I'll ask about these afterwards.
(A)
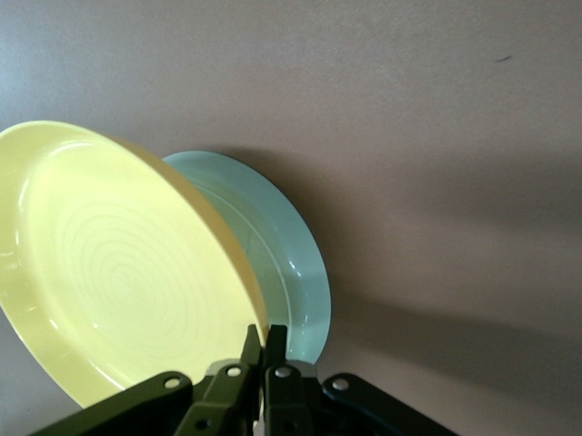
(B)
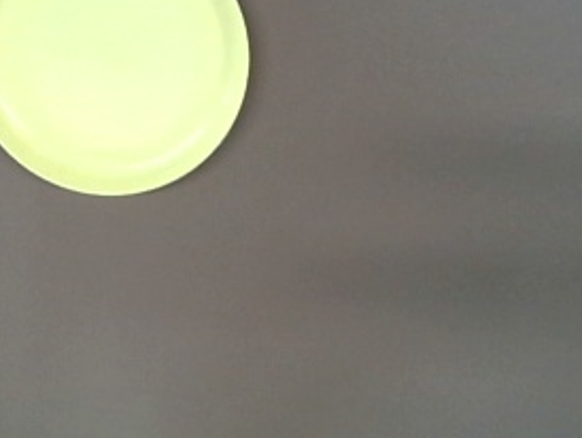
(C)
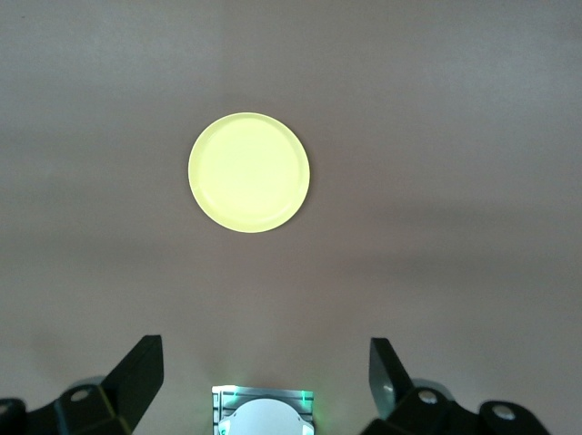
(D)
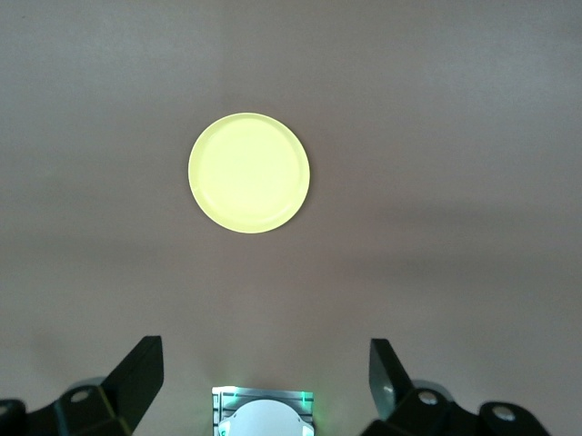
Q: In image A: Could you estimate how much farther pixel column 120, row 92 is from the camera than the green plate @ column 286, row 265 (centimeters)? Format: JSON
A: {"estimate_cm": 4.4}
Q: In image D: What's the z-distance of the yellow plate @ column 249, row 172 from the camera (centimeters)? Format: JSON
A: {"estimate_cm": 55.0}
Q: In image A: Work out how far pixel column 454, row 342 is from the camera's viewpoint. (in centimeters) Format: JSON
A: {"estimate_cm": 18.2}
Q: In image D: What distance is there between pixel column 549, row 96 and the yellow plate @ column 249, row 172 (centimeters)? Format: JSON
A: {"estimate_cm": 46.0}
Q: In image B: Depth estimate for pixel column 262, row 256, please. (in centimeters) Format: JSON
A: {"estimate_cm": 59.7}
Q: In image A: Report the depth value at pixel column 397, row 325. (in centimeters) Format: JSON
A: {"estimate_cm": 19.4}
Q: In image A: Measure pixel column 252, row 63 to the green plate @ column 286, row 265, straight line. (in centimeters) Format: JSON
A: {"estimate_cm": 11.2}
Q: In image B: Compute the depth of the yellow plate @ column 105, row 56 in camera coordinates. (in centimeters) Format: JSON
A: {"estimate_cm": 53.3}
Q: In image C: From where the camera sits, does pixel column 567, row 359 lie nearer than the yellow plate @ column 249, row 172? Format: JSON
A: {"estimate": false}
